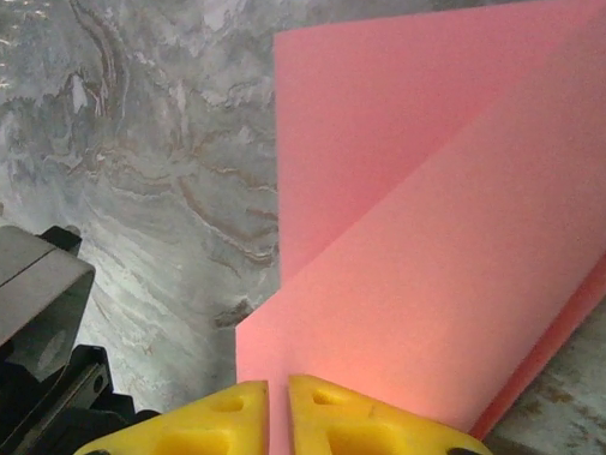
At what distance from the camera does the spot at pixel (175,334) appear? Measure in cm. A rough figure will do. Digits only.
18

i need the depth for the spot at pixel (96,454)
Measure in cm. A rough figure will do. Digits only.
6

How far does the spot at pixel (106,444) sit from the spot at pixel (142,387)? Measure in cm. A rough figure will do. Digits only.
17

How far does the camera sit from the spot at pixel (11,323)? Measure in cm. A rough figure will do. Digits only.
8

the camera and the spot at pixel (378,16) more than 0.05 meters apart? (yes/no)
yes

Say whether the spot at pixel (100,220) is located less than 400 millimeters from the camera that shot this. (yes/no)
yes

